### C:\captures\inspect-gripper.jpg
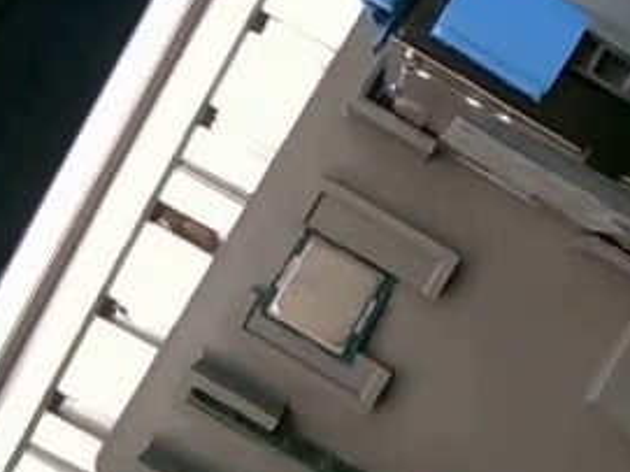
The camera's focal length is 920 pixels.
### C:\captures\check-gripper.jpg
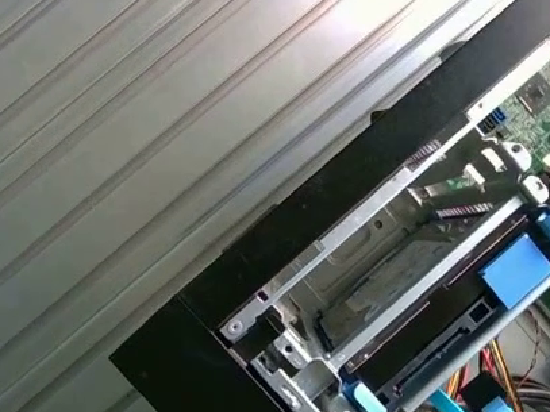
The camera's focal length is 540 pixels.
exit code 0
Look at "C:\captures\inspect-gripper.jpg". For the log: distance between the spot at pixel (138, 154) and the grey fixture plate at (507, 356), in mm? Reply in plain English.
Best guess: 155 millimetres.
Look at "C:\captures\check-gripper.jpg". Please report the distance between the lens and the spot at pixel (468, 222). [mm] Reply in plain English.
Looks like 281 millimetres.
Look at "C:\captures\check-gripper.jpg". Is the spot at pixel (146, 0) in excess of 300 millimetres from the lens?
yes
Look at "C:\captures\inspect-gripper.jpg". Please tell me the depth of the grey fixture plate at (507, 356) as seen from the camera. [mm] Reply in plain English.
Roughly 333 millimetres from the viewpoint.
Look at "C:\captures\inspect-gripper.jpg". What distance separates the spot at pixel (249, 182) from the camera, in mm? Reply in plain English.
Roughly 344 millimetres from the viewpoint.
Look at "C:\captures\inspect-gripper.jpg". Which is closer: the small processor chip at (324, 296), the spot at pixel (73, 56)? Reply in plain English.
I'd say the small processor chip at (324, 296).
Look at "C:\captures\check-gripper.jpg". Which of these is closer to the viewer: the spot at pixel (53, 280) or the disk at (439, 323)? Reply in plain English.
The closer one is the disk at (439, 323).
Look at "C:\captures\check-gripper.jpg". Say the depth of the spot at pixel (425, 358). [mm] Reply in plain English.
I'd say 216 millimetres.
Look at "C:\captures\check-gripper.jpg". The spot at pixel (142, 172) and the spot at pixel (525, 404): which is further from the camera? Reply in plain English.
The spot at pixel (142, 172) sits farther back.
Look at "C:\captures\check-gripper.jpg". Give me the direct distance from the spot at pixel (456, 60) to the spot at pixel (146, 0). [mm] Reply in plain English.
It's about 253 millimetres.
